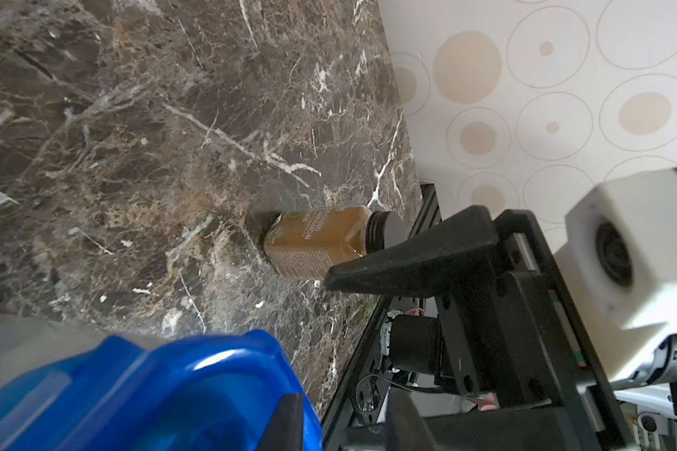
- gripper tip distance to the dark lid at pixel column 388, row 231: 169 mm
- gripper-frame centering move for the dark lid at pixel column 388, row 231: 32 mm to the right, 46 mm down
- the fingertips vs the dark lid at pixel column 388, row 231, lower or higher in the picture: lower
